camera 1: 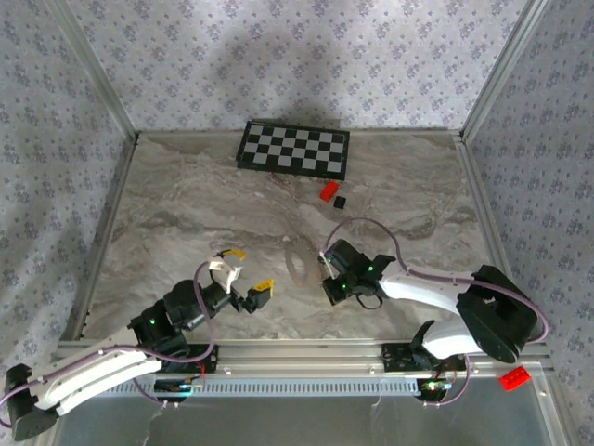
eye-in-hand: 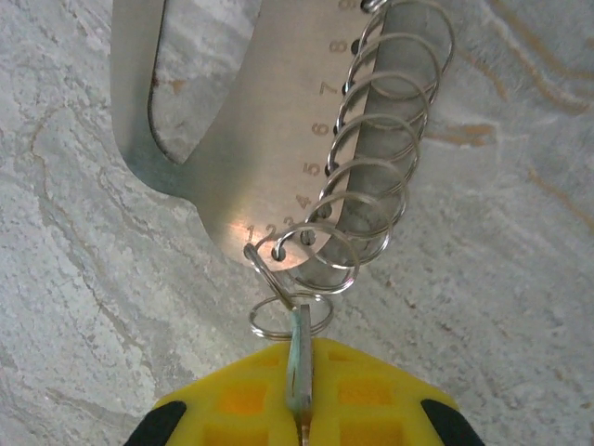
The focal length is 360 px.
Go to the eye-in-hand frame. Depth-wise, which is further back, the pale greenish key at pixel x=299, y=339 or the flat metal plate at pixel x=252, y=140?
the flat metal plate

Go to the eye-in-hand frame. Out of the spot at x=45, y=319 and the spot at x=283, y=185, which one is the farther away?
the spot at x=45, y=319

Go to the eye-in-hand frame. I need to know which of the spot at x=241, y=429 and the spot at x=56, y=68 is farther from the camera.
the spot at x=56, y=68

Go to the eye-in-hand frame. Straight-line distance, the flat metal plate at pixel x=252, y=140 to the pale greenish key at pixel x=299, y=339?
5.7 centimetres

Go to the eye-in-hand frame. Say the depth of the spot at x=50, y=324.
12.7 centimetres

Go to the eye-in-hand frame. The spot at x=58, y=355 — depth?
12.7 centimetres

